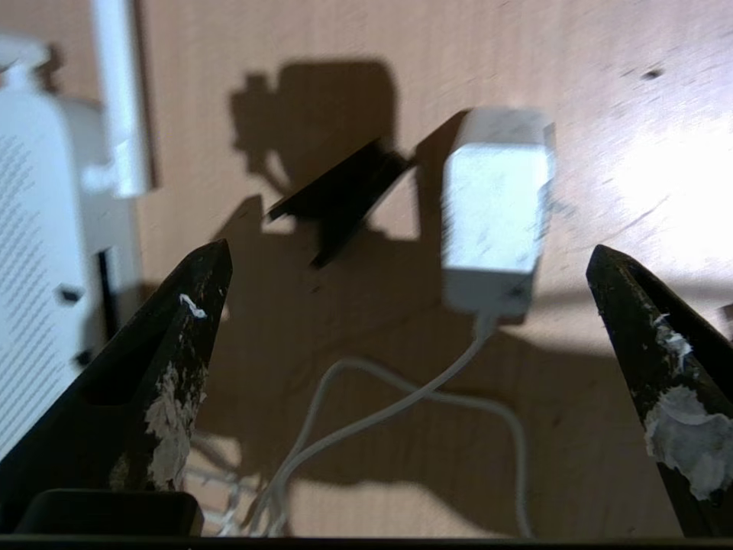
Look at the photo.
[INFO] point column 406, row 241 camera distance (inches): 9
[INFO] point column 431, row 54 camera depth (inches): 8
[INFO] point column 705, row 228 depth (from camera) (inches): 8
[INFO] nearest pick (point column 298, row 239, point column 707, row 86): point column 707, row 86
